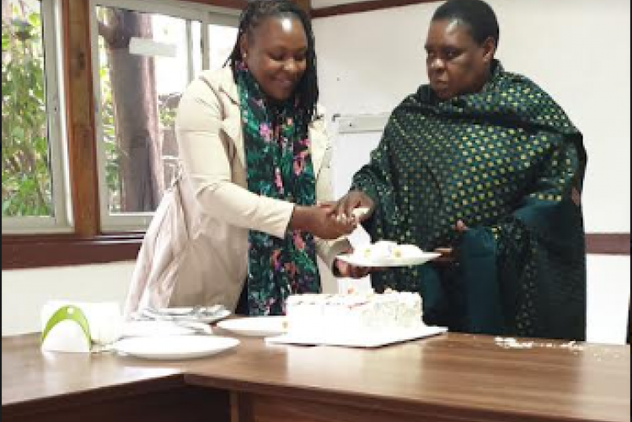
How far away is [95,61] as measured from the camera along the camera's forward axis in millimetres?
2891

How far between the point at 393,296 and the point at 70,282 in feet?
5.33

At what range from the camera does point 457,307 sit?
5.60 ft

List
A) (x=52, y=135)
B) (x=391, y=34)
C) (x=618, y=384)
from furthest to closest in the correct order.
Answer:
(x=391, y=34) > (x=52, y=135) > (x=618, y=384)

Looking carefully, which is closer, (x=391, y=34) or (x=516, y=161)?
(x=516, y=161)

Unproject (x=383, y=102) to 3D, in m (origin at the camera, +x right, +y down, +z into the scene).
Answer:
(0.28, -0.45, 3.43)

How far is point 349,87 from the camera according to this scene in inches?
139

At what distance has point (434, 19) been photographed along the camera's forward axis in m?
1.85

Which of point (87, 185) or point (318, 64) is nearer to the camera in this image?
point (87, 185)

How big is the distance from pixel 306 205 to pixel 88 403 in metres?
0.81

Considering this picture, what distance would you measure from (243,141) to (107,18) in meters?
1.47

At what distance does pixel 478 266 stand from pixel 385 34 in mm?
1999

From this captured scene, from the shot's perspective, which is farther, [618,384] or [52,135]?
[52,135]

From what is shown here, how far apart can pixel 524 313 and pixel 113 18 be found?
194cm

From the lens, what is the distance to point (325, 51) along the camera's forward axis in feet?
11.8

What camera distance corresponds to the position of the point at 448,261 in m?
1.69

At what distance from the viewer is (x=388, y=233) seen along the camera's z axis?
5.97 ft

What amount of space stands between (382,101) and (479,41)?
5.33ft

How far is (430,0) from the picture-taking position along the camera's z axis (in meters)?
3.29

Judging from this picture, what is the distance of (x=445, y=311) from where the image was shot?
170cm

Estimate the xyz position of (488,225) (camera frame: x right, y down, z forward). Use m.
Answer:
(0.36, 0.03, 1.72)

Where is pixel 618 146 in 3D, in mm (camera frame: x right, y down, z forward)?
(1021, -219, 2807)

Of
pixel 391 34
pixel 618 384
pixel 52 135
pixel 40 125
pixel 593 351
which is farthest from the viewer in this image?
pixel 391 34
